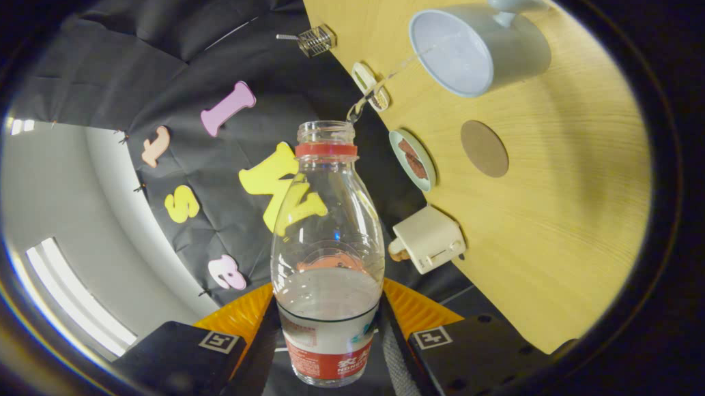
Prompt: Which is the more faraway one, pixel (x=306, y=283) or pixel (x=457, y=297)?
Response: Pixel (x=457, y=297).

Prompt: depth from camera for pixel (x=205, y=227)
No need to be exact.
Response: 0.96m.

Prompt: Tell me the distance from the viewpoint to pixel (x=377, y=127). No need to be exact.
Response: 0.77m.

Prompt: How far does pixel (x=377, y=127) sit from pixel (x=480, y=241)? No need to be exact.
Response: 0.55m.

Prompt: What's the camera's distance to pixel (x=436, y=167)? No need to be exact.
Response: 0.54m.

